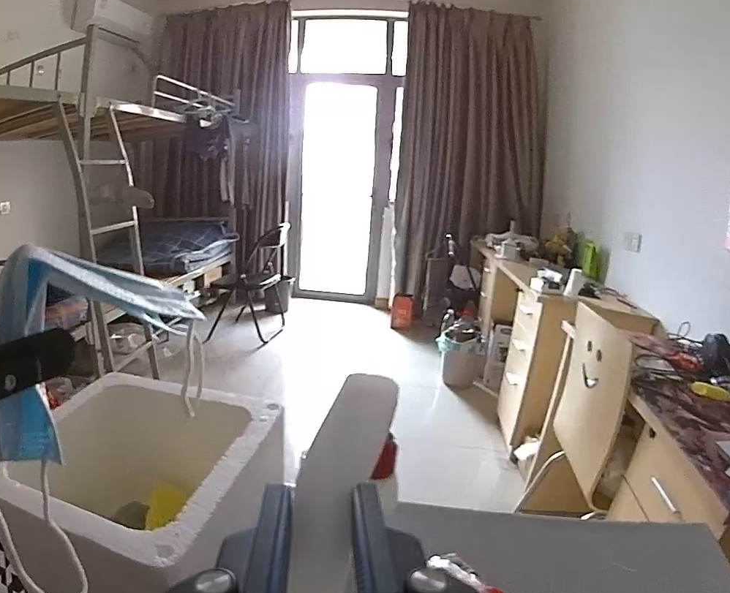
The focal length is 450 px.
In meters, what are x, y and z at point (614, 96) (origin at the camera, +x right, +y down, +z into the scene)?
(1.406, -1.191, 2.078)

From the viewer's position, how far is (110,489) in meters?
0.32

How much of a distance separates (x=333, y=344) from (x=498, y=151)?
2083 mm

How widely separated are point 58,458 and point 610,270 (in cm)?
247.8

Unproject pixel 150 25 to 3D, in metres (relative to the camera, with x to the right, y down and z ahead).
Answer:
(-1.761, -2.518, 3.112)

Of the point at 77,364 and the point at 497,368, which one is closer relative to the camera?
the point at 77,364

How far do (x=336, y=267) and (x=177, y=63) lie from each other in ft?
7.97

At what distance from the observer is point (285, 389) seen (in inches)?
90.09

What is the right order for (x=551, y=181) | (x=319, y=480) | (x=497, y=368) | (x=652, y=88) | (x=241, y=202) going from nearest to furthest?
(x=319, y=480), (x=652, y=88), (x=497, y=368), (x=551, y=181), (x=241, y=202)

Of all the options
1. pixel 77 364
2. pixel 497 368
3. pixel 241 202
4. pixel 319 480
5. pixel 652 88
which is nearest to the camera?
pixel 319 480

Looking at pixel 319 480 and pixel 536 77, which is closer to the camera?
pixel 319 480

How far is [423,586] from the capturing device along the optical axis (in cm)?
6.9

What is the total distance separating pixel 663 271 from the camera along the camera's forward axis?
160.5cm

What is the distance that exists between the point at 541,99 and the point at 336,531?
3962 mm

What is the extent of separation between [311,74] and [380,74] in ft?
1.93

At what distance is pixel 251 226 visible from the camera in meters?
3.71

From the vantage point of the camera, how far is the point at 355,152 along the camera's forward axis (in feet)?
12.27

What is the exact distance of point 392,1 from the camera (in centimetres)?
325.7

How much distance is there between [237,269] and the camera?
374.4cm

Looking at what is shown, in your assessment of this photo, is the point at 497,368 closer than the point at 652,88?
No

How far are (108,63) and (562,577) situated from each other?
13.237 ft

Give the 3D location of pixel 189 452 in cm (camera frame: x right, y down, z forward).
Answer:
(-14.3, 12.5, 32.9)

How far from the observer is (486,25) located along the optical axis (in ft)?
10.54
